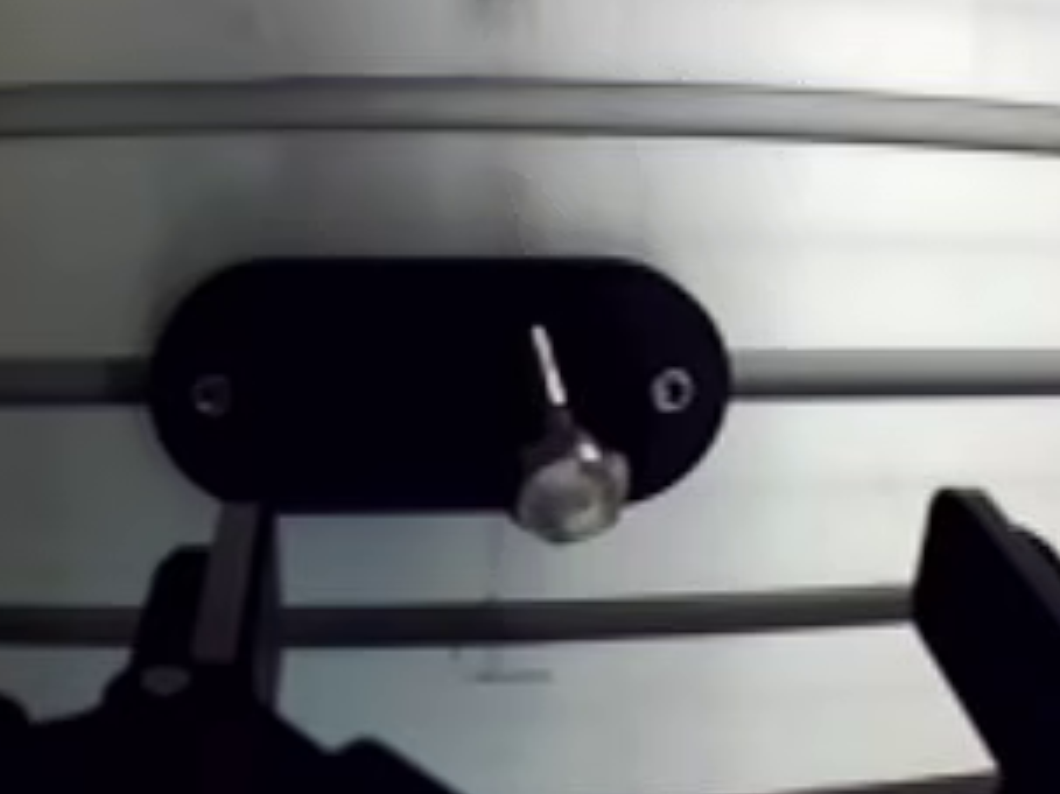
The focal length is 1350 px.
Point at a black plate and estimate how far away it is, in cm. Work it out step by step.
Location: (295, 386)
Edge pixels: (145, 384), (729, 384)
Span in pixels = 729 - 145 = 584 px
Real span ~ 10.5 cm
Distance = focal length * real span / span in pixels = 1350 * 10.5 / 584 = 24.3 cm
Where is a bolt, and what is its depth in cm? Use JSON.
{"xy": [564, 466], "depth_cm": 19.5}
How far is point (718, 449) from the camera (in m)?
0.253
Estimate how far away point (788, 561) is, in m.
0.260
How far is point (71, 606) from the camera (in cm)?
25.7
